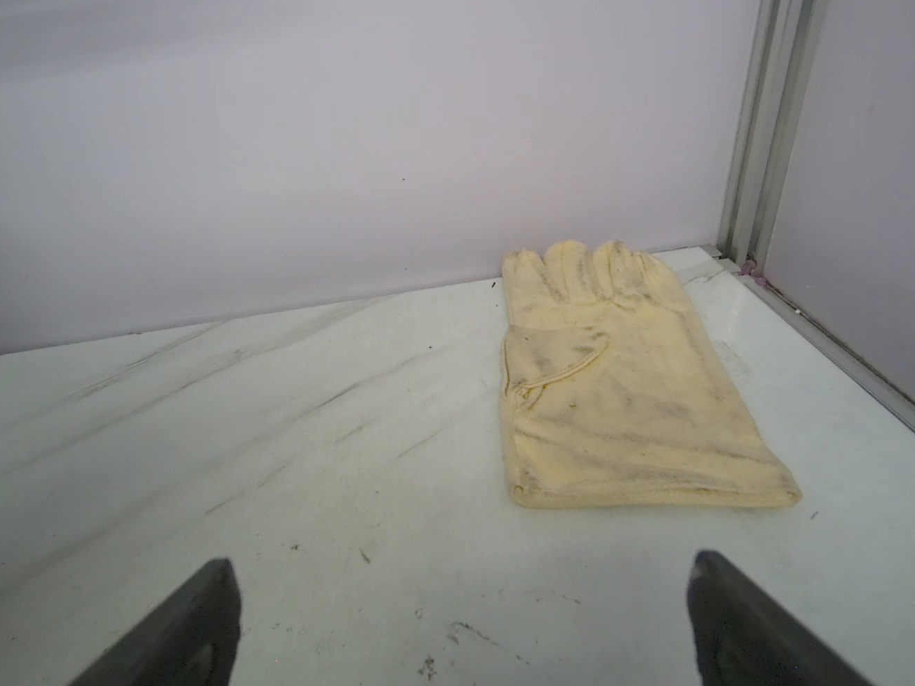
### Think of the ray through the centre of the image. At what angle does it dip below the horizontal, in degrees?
36

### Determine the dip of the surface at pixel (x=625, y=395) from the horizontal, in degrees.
1

